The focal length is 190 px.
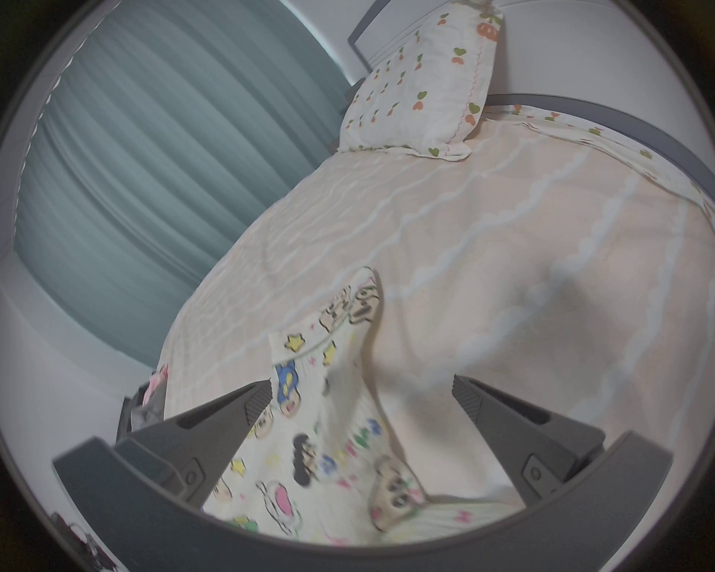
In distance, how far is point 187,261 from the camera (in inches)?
44.28

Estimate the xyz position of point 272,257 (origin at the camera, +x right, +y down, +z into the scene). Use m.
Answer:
(-0.194, -0.066, 0.420)

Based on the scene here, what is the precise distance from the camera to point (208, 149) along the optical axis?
805 mm

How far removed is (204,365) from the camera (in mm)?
335

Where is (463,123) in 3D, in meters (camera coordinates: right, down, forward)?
(0.184, -0.282, 0.244)

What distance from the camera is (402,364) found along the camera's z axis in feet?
0.427

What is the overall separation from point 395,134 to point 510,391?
1.546ft

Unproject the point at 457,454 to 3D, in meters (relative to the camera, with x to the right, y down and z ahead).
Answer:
(0.057, 0.094, 0.079)

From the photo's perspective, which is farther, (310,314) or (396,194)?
(396,194)

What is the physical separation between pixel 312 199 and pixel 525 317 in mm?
553

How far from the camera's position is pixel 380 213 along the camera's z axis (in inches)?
10.56

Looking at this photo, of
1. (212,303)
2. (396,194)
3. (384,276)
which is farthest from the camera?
(212,303)

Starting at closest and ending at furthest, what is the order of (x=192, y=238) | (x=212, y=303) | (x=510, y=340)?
1. (x=510, y=340)
2. (x=212, y=303)
3. (x=192, y=238)

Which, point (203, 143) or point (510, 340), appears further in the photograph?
point (203, 143)

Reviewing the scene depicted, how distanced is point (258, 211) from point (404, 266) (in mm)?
1278

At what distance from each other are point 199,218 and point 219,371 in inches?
48.49

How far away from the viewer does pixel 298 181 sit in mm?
1131

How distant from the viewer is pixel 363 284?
18.8 cm

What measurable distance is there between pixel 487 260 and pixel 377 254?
11.6 cm

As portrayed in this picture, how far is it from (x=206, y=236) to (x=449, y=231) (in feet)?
4.851

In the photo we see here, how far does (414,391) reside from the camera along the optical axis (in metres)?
0.115

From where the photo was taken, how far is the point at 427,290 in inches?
6.09

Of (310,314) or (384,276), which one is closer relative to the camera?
(384,276)
